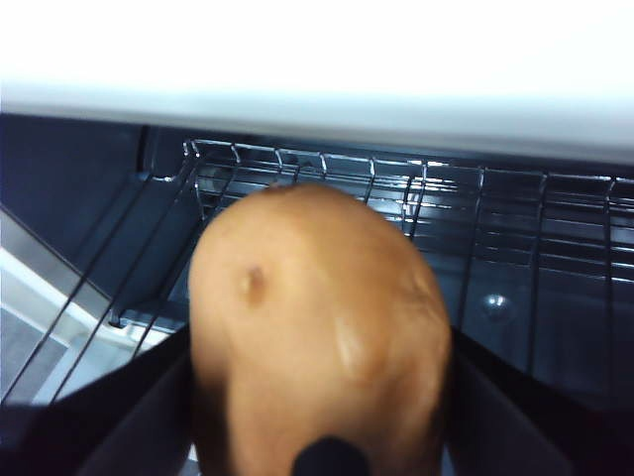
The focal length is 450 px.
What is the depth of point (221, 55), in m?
0.062
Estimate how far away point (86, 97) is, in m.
0.071
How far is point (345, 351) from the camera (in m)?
0.074
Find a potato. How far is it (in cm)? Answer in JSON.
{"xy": [322, 336], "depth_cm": 7.5}
